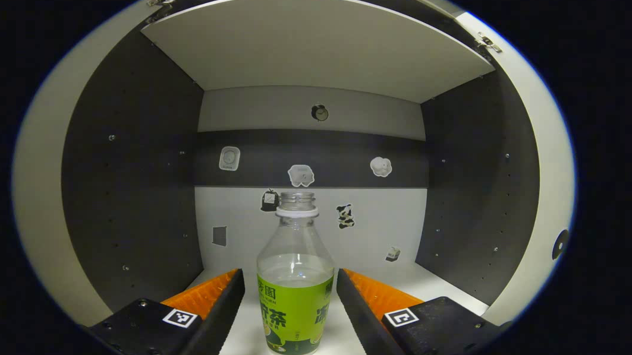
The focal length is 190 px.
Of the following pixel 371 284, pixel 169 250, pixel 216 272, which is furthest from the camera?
pixel 216 272

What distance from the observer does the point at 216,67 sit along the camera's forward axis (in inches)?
9.03

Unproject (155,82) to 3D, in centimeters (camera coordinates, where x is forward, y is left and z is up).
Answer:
(14.4, 19.2, 14.3)

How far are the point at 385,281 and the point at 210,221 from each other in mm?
358

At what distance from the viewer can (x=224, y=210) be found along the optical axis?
0.293 m

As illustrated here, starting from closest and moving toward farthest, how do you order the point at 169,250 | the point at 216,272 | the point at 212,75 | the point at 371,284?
1. the point at 371,284
2. the point at 169,250
3. the point at 212,75
4. the point at 216,272

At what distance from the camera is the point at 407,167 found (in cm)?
36.6

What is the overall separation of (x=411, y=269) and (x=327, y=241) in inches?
8.74

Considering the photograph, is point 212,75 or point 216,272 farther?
point 216,272

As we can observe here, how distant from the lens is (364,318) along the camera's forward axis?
0.080 m

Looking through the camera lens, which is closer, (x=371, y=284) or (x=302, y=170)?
(x=371, y=284)

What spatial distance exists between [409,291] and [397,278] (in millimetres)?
56

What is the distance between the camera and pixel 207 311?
2.75 inches

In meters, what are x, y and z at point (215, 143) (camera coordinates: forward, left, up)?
(0.291, 0.171, 0.069)

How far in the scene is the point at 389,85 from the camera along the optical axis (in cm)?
31.9

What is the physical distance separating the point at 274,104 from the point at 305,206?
25.7cm

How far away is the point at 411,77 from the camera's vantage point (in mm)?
272

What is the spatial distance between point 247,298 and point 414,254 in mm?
377

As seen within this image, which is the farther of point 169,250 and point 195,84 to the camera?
point 195,84

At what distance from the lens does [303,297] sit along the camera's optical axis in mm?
103

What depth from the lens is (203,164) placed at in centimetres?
28.6

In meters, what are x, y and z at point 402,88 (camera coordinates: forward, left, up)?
(0.320, -0.182, 0.207)

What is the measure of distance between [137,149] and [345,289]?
0.263 metres
